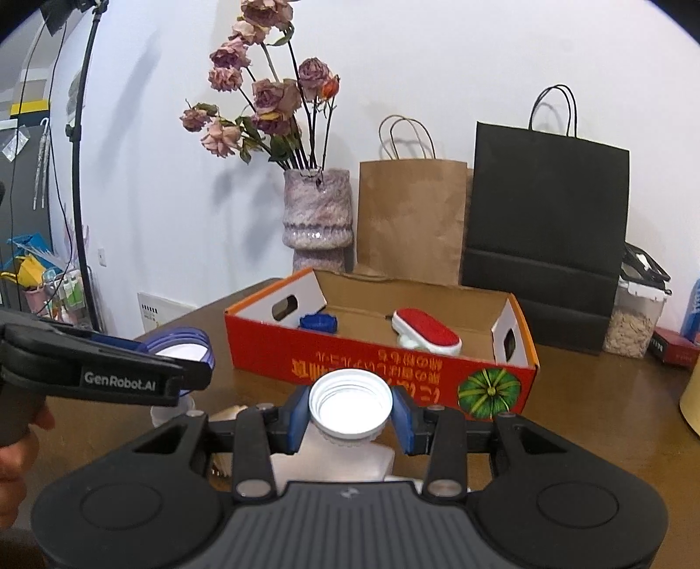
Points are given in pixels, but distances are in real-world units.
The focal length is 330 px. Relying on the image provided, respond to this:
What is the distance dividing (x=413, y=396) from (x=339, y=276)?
281 millimetres

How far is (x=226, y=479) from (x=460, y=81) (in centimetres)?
67.1

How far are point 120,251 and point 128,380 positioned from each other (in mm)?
1381

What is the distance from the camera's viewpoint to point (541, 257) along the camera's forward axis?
0.414 metres

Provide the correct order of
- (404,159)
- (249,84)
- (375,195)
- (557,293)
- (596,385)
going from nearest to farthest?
(596,385) → (557,293) → (404,159) → (375,195) → (249,84)

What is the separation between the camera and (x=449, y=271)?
515 millimetres

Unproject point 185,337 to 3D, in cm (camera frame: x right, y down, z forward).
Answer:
(-12.6, 1.6, 22.5)

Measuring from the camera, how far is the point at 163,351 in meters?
0.220

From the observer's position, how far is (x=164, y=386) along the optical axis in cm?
12.5

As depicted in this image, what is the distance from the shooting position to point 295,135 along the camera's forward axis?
1.597 feet

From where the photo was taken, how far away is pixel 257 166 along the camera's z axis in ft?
2.295

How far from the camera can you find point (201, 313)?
1.748ft

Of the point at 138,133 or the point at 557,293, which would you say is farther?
the point at 138,133

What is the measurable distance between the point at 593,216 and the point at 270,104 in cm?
50.7

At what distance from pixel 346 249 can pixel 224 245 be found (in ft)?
1.275

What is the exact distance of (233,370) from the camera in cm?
36.7

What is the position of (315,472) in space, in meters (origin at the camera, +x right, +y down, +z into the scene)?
(-0.023, 0.099, 0.189)

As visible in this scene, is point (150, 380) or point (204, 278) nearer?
point (150, 380)

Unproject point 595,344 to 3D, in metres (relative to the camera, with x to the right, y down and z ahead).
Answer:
(0.380, 0.043, 0.402)

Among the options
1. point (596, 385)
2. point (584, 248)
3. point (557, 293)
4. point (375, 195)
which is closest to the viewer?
point (596, 385)

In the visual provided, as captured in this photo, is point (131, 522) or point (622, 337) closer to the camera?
point (131, 522)

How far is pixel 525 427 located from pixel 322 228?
1.700 feet

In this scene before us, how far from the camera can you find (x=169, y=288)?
1009 millimetres
